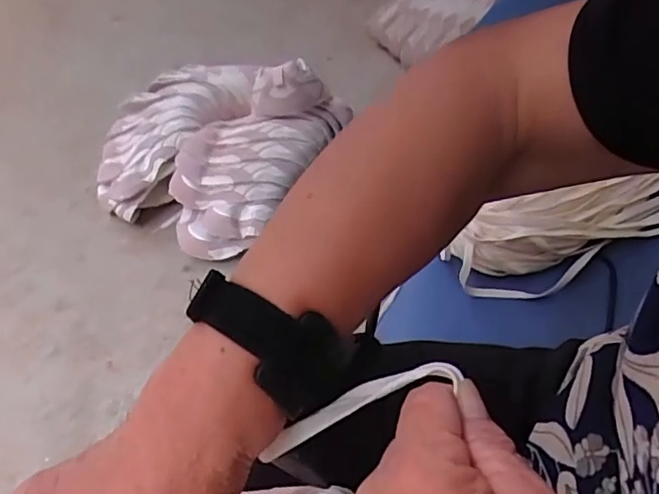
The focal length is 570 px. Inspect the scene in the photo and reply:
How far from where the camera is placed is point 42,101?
121.3cm

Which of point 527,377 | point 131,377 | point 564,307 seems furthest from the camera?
point 131,377

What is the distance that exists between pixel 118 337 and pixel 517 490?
2.668 feet

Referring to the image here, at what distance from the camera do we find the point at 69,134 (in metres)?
1.220

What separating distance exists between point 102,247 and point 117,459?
87.2cm

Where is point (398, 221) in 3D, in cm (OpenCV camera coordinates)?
(3.0, -1.1, 25.1)

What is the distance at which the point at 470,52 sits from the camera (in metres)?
0.246

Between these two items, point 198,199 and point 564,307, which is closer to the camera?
point 564,307

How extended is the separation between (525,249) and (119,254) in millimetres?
721

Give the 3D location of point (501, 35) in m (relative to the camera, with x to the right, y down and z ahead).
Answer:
(0.078, -0.095, 0.255)

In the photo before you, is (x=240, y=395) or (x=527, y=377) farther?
(x=527, y=377)

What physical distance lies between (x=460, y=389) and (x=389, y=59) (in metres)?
1.235

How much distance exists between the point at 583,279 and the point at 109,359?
2.228 feet

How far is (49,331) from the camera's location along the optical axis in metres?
0.931

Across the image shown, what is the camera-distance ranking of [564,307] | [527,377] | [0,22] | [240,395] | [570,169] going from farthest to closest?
[0,22]
[564,307]
[527,377]
[570,169]
[240,395]

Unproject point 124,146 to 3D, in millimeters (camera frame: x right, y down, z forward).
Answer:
(-368, -181, 1047)

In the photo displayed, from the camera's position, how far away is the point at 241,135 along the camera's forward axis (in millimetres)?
993

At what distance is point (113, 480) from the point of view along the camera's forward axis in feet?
0.707

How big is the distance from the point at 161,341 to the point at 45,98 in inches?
25.80

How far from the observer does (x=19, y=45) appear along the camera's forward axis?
1.285 meters

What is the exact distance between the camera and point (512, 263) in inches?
22.63

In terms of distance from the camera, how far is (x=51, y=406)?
33.52 inches

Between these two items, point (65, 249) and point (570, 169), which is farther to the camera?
point (65, 249)
